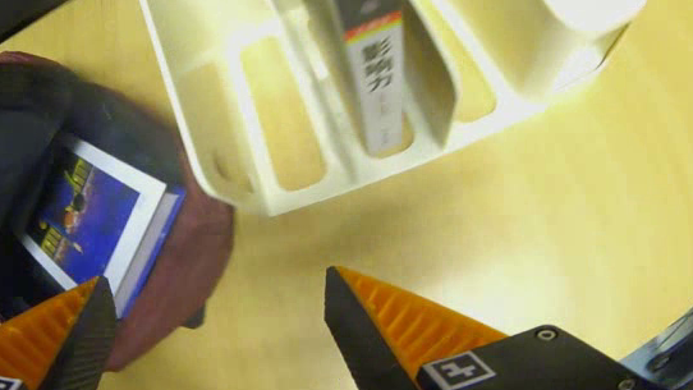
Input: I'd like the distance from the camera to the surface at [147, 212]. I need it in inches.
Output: 11.8 inches
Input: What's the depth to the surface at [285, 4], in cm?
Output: 36.4 centimeters
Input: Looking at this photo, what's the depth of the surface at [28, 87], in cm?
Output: 21.2 centimeters
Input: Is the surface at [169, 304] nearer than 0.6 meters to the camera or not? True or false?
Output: true
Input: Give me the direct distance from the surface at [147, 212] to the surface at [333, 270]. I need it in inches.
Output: 8.3 inches
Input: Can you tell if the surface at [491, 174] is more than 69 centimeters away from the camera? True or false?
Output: false
